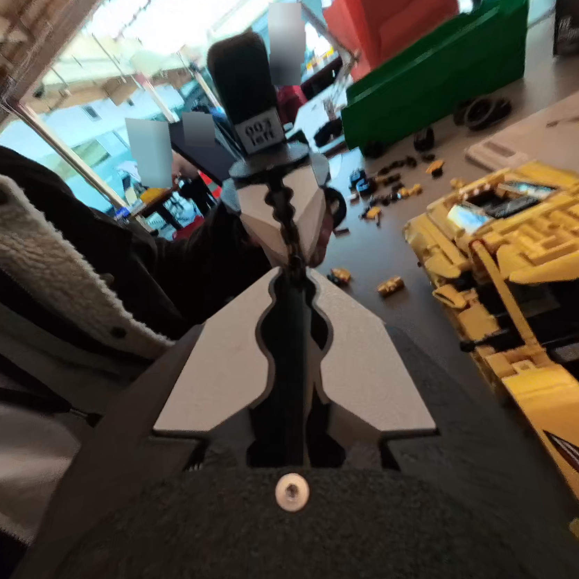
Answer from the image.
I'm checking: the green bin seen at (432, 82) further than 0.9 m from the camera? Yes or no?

No

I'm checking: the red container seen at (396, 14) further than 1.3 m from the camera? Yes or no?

No

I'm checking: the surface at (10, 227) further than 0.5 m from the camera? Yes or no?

No

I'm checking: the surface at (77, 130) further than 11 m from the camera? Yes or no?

No

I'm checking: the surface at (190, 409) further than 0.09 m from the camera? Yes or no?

No

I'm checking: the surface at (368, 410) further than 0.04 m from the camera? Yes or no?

Yes

